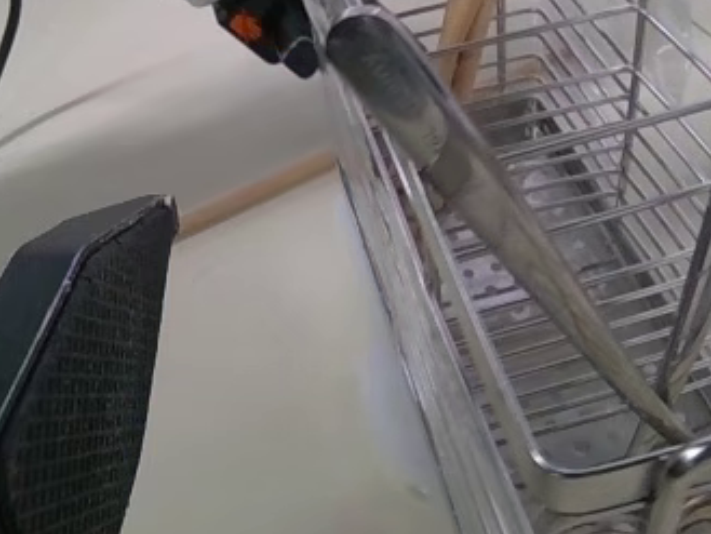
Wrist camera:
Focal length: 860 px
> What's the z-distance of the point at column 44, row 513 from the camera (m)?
It's roughly 0.065 m from the lens.
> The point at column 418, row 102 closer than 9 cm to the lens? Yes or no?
no
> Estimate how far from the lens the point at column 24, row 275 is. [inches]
The camera is 2.8 in from the point at column 24, row 275.
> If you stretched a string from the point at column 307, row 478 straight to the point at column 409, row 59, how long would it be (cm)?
The distance is about 16.7 cm.
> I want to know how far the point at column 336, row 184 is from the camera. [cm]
33.7 cm or so.
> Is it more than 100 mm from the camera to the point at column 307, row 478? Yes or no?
yes
